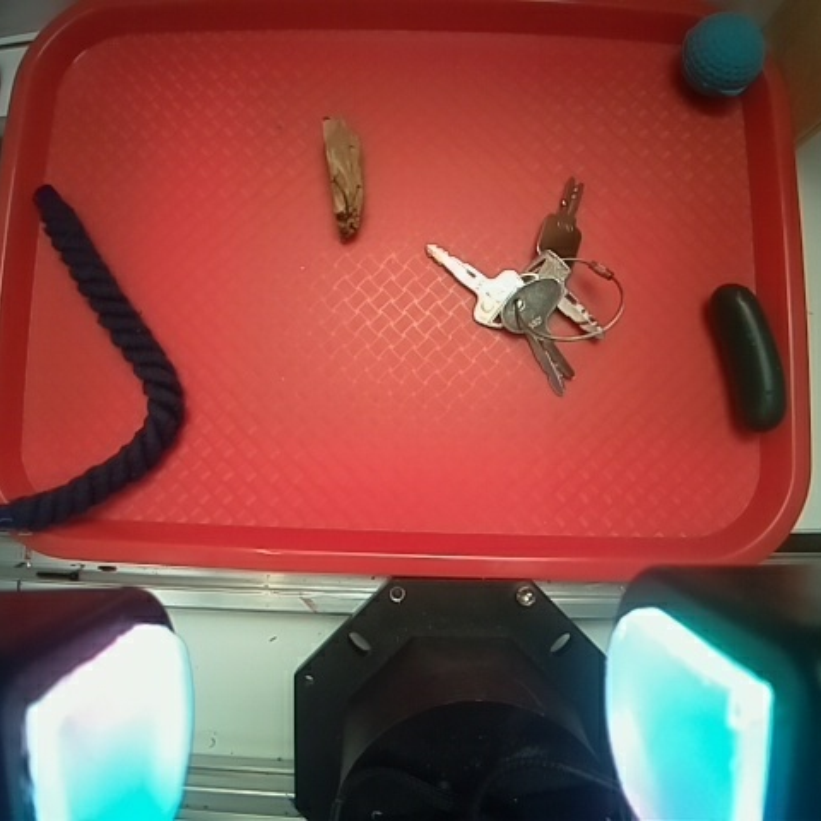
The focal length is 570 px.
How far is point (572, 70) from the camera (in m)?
0.289
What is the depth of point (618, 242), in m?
0.281
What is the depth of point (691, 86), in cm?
27.9
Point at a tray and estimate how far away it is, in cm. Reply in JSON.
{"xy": [286, 447], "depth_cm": 28.0}
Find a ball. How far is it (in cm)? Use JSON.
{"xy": [724, 52], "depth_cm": 25.9}
